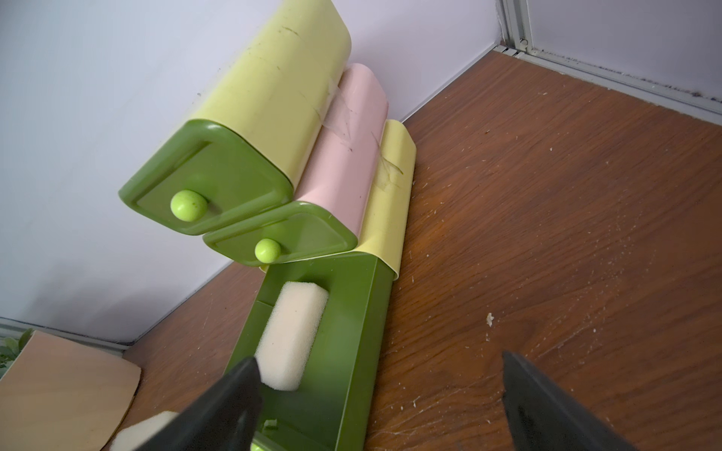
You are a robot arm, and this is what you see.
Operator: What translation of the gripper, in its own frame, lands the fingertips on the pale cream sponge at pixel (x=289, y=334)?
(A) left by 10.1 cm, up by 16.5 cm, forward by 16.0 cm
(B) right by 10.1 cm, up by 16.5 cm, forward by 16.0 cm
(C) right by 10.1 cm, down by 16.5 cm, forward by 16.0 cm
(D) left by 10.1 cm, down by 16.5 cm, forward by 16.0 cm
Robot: (D)
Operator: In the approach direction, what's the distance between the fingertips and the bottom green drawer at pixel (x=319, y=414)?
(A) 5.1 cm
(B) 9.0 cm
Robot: (B)
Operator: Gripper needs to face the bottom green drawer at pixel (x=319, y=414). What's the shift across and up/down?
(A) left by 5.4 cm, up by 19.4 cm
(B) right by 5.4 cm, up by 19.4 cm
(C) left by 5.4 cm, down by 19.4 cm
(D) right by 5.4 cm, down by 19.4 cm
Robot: (C)
